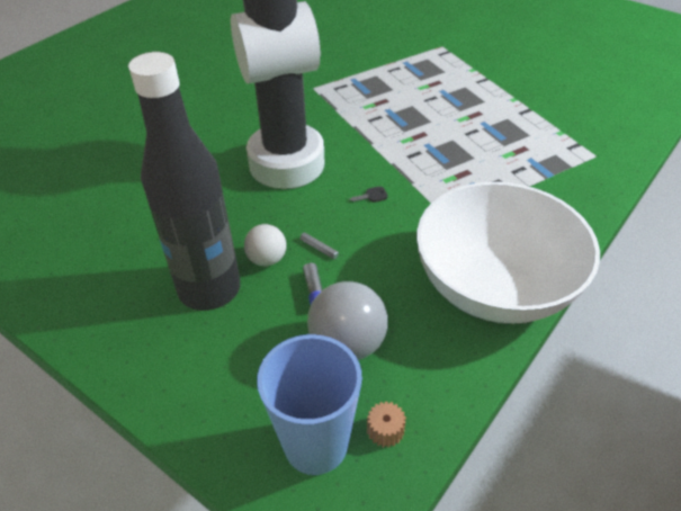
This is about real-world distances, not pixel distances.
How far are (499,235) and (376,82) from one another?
12.74 inches

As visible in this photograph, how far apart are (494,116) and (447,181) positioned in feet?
0.47

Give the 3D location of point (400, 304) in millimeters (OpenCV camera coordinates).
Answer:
(55, 45, 582)

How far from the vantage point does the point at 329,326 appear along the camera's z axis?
49.7 cm

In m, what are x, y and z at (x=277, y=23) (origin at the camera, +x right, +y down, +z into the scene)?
(-0.057, -0.211, 0.578)

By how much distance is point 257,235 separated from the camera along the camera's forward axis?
0.59 metres

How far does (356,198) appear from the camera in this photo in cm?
67.9

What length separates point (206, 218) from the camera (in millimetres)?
507

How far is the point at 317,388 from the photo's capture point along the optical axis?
18.66 inches

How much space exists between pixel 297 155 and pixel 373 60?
0.911 feet

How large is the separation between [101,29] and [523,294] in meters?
0.74

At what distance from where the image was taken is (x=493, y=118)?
783 mm

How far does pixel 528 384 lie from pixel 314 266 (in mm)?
1015

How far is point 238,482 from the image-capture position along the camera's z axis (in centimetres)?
46.7

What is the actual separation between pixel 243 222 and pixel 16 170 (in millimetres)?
283

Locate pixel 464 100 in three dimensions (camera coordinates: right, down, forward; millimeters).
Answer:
(159, -198, 812)

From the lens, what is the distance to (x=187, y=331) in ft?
1.85

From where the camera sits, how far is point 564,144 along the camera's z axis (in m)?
0.74
